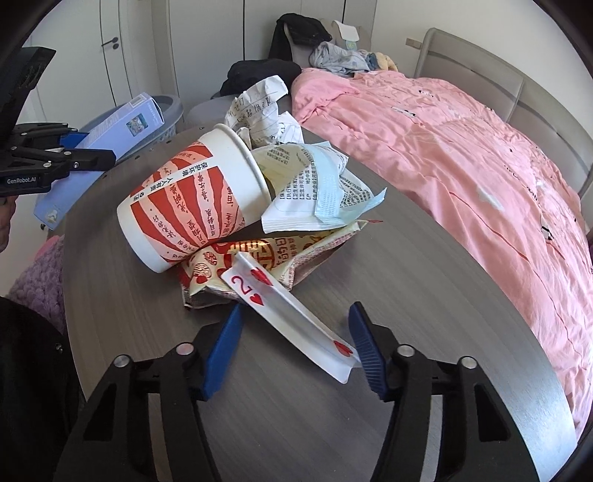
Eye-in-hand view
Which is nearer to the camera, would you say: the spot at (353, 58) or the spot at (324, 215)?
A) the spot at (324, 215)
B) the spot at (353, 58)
A
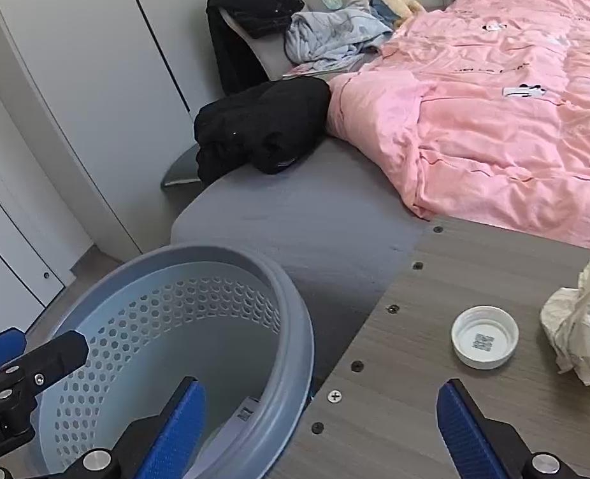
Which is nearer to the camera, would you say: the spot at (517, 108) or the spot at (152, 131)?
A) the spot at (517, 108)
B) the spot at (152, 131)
A
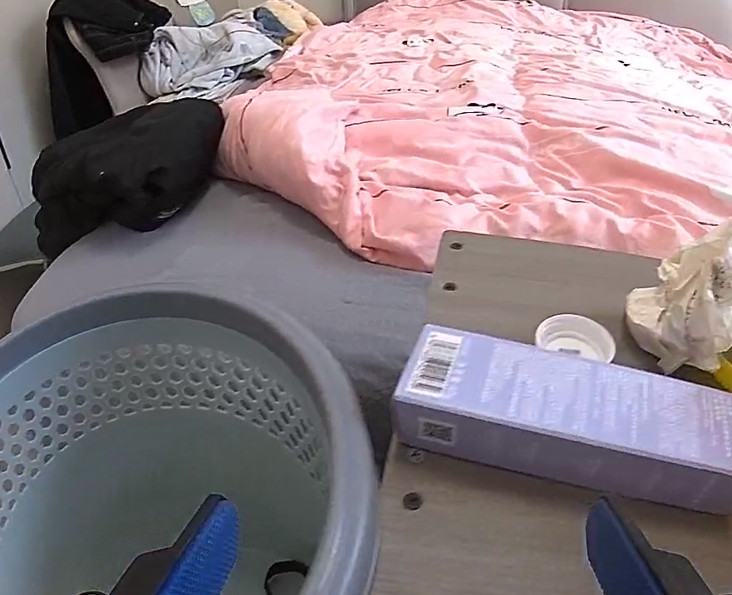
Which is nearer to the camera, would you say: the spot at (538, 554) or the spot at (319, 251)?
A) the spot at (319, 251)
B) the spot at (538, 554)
B
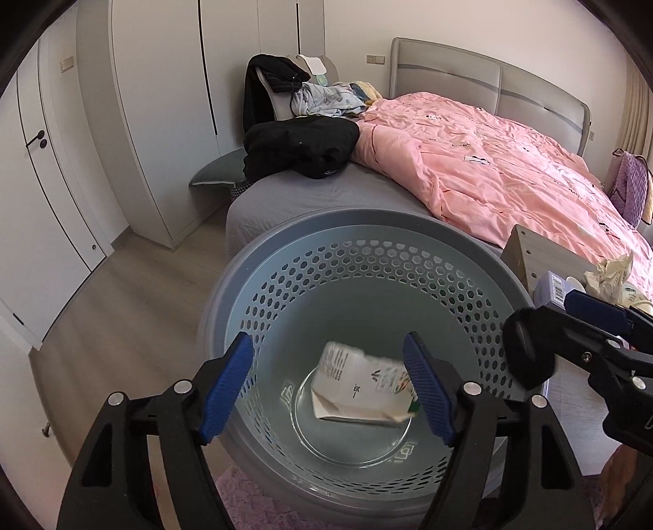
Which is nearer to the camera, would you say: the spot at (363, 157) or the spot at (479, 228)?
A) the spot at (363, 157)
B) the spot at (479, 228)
B
